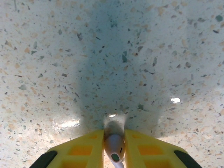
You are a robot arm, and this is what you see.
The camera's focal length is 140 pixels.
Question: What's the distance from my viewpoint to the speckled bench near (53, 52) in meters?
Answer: About 0.072 meters.

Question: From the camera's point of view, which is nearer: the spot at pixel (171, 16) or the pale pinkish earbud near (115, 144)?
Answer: The spot at pixel (171, 16).

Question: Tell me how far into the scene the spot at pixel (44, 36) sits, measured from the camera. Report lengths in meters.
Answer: About 0.069 meters.

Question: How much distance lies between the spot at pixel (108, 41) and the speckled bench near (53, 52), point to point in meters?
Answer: About 0.030 meters.

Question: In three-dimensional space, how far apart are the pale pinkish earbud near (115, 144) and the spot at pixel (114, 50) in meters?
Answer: About 0.057 meters.

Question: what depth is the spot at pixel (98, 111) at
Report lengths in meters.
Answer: About 0.086 meters.

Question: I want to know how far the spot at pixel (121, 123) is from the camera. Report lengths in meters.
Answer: About 0.089 meters.

